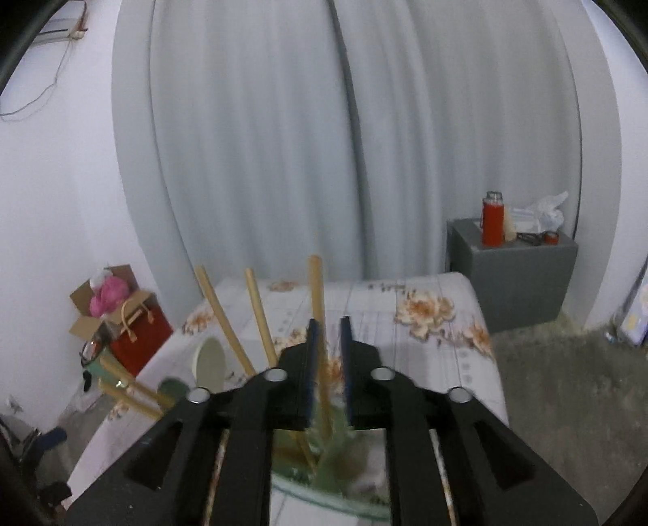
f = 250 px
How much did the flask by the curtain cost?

The photo can't show what the flask cost.

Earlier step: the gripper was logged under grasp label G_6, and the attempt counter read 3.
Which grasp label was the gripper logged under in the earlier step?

The gripper was logged under grasp label G_6.

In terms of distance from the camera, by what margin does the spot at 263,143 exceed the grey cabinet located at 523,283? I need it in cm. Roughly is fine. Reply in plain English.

By about 16 centimetres.

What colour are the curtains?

Light grey

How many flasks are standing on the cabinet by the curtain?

One

